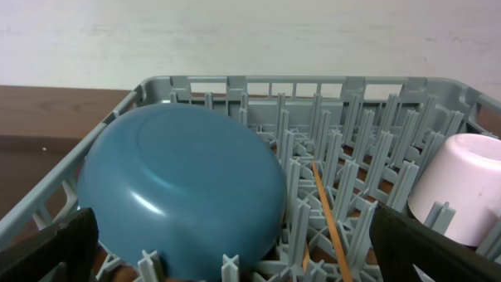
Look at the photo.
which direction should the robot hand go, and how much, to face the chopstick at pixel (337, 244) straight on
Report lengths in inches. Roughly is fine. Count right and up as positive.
+4, -5
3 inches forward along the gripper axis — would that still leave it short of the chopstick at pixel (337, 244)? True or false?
true
